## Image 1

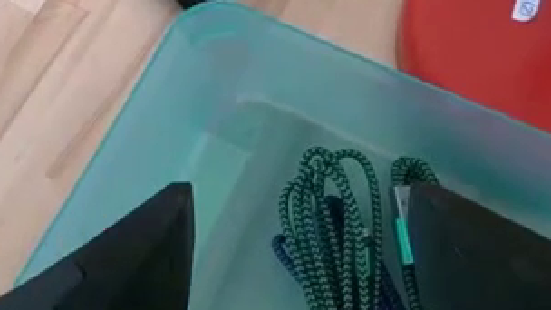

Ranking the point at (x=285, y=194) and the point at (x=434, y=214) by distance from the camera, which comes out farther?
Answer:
The point at (x=285, y=194)
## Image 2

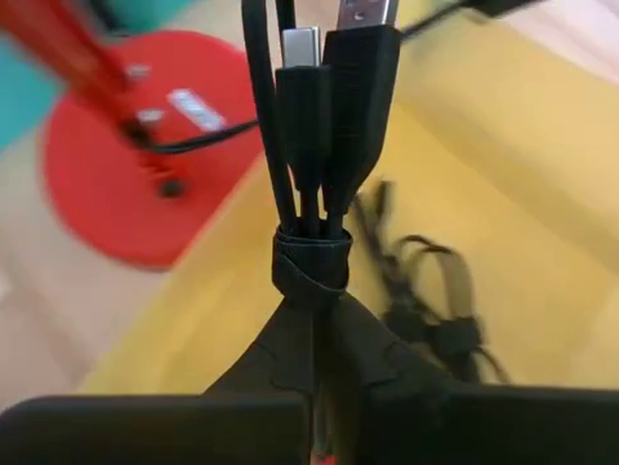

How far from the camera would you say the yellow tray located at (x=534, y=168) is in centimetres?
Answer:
24.7 centimeters
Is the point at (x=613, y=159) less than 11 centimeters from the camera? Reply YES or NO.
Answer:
NO
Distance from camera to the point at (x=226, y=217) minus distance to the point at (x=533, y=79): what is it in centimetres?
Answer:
-4.4 centimeters
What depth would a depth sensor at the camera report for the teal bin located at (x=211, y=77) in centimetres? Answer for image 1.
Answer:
24.9 centimeters
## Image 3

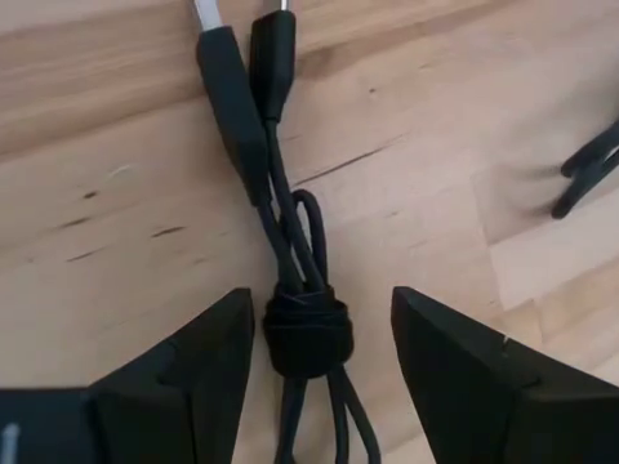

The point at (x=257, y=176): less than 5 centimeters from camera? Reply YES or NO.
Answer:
NO
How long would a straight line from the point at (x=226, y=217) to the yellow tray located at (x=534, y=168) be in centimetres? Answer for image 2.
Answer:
17.5 centimeters
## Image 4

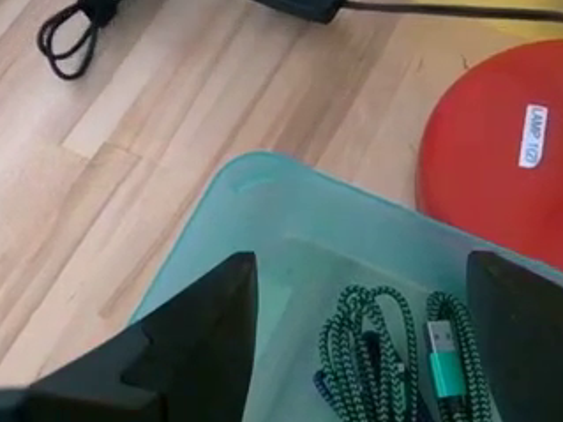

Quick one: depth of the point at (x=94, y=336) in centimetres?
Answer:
28.3 centimeters
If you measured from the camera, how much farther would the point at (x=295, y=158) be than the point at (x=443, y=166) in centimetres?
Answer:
4.2 centimeters
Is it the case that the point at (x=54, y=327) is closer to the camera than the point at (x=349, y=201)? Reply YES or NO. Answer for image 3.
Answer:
YES
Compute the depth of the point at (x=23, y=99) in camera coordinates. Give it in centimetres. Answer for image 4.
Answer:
34.9 centimeters
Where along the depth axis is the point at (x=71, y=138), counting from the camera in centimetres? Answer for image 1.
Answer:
27.6 centimeters
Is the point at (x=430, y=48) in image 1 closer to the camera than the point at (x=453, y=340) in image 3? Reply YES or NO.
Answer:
NO
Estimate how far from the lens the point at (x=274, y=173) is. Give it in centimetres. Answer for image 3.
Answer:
9.6 centimeters
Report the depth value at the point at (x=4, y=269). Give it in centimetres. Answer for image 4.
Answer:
30.5 centimeters
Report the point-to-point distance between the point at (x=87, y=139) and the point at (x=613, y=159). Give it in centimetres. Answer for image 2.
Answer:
29.6 centimeters
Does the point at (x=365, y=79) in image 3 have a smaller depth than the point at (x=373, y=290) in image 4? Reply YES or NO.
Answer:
YES
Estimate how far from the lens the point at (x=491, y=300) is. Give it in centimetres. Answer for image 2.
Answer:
22.6 centimeters
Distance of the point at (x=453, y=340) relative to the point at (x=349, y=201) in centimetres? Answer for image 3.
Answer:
4.8 centimeters
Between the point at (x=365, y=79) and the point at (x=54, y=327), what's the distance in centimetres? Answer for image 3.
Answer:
9.7 centimeters
